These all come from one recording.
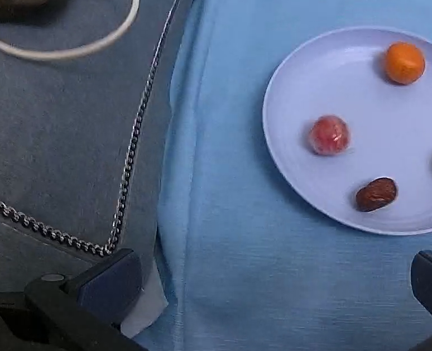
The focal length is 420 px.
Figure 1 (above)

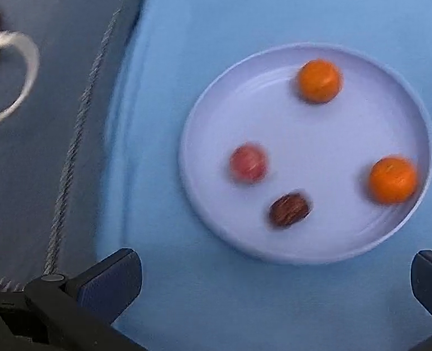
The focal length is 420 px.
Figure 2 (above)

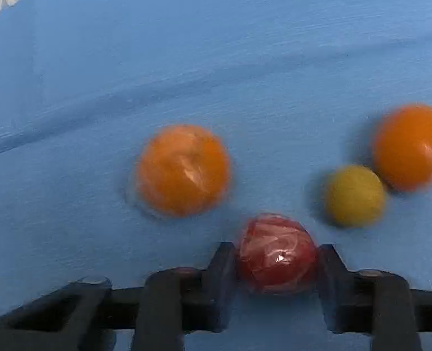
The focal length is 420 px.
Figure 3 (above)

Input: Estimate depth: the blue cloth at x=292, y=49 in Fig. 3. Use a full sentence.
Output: The image puts the blue cloth at x=292, y=49 in Fig. 3 at a depth of 204mm.
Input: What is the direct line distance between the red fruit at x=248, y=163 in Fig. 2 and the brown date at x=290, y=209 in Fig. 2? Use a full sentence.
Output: As the crow flies, the red fruit at x=248, y=163 in Fig. 2 to the brown date at x=290, y=209 in Fig. 2 is 48mm.
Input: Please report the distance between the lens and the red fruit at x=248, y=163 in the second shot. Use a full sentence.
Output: Relative to the camera, the red fruit at x=248, y=163 in the second shot sits at a depth of 316mm.
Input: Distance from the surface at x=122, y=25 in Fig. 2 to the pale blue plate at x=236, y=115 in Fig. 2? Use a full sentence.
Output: A string stretched from the pale blue plate at x=236, y=115 in Fig. 2 to the surface at x=122, y=25 in Fig. 2 would measure 178mm.
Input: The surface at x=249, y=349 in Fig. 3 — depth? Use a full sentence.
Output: The distance between the camera and the surface at x=249, y=349 in Fig. 3 comes out to 157mm.
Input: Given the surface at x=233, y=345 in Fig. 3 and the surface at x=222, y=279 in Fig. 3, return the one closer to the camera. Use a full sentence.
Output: Comparing the surface at x=233, y=345 in Fig. 3 and the surface at x=222, y=279 in Fig. 3, the smaller distance from the camera belongs to the surface at x=222, y=279 in Fig. 3.
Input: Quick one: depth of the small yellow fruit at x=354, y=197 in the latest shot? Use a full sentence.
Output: The range from the camera to the small yellow fruit at x=354, y=197 in the latest shot is 159mm.
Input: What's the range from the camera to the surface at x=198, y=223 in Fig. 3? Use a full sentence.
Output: The surface at x=198, y=223 in Fig. 3 has a depth from the camera of 178mm.
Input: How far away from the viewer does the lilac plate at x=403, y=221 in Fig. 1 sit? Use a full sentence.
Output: The lilac plate at x=403, y=221 in Fig. 1 has a depth from the camera of 283mm.
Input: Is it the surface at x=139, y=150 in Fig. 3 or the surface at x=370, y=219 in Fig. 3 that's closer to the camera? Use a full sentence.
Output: When the surface at x=139, y=150 in Fig. 3 and the surface at x=370, y=219 in Fig. 3 are compared by distance to the camera, the closer is the surface at x=370, y=219 in Fig. 3.
